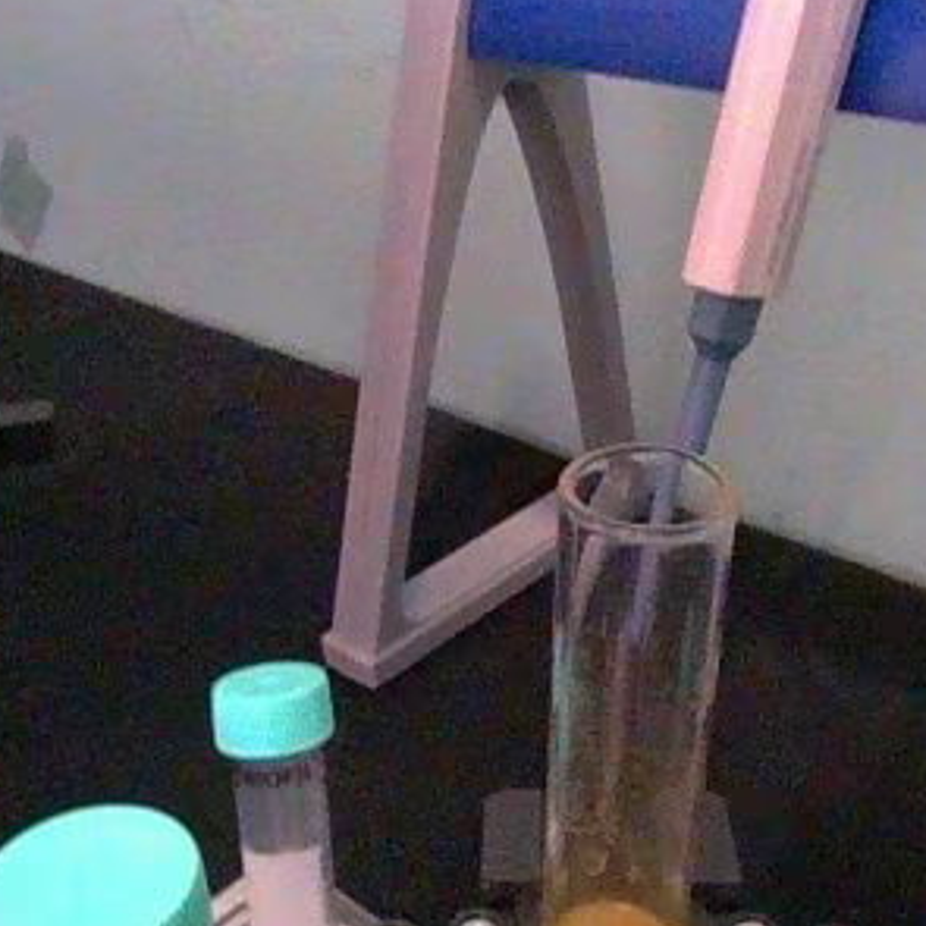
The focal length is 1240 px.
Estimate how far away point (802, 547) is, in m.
0.500
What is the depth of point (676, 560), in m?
0.113
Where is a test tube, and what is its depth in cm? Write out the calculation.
Pixel: (607, 908)
Opposite edges: (550, 759), (704, 766)
Size in the image = √((704 - 550)² + (766 - 759)²) = 154 px
Actual size ≈ 1.6 cm
Distance = focal length × actual size / size in the image = 1240 × 1.6 / 154 = 12.9 cm
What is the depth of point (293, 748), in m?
0.221
